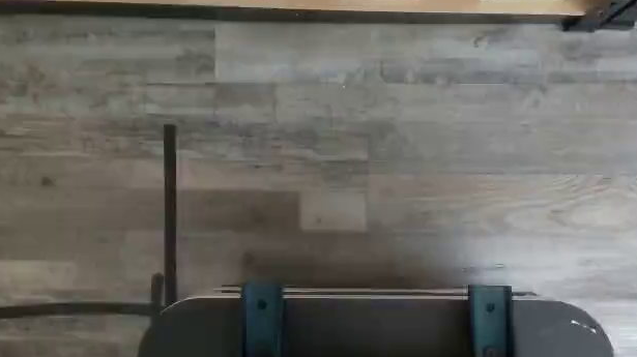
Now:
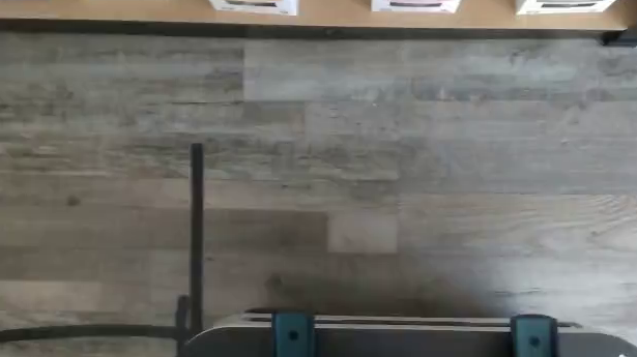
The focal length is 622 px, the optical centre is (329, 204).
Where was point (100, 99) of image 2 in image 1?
[73, 81]
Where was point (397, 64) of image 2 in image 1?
[366, 47]
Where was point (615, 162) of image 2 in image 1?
[574, 143]
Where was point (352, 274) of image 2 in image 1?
[323, 252]
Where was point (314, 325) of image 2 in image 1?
[282, 295]
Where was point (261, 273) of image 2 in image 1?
[234, 252]
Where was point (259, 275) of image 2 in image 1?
[232, 254]
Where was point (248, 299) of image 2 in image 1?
[222, 277]
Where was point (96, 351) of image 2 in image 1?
[72, 329]
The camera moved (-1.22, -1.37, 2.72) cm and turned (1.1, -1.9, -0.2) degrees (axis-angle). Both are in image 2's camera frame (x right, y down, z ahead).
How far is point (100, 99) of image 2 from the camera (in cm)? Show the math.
Same point in image 1: (73, 81)
Lens distortion: small
Corrected for the turn = (73, 81) rotated by (-1.1, 1.9, 0.2) degrees = (98, 94)
Shift in y = 94 - 99 = -5 px, too small to triangulate
Depth by eye: about 99.6 cm
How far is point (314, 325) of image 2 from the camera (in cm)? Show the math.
Same point in image 1: (282, 295)
Lens distortion: small
Corrected for the turn = (282, 295) rotated by (-1.1, 1.9, 0.2) degrees = (302, 307)
Shift in y = 307 - 325 = -18 px
Pixels from centre = 307 - 204 = 103 px
Depth = (focal length * move down - pixels from centre * move ahead) / shift = (622 * (-1.37) - 103 * 2.72) / (-18) = (-852.14 - 280.16) / (-18) = -1132.3 / (-18) = 62.9 cm
